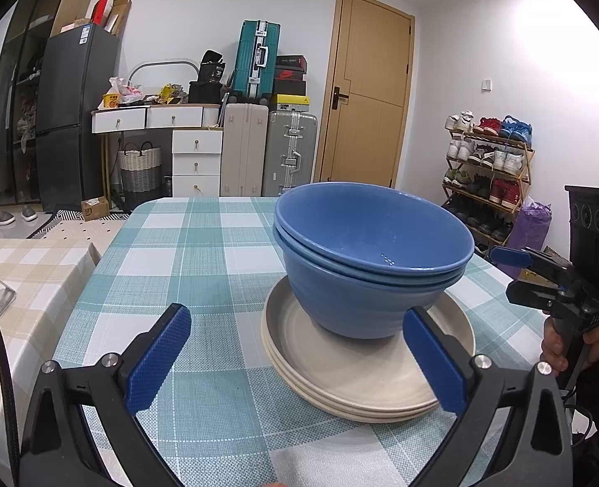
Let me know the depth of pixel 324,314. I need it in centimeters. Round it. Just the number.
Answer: 22
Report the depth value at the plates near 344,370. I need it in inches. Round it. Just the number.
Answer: 9
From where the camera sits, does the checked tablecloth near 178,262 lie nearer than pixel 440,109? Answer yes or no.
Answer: yes
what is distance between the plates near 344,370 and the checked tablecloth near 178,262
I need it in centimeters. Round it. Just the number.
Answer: 32
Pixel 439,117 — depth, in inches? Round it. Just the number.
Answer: 96
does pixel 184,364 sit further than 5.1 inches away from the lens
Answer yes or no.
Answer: yes
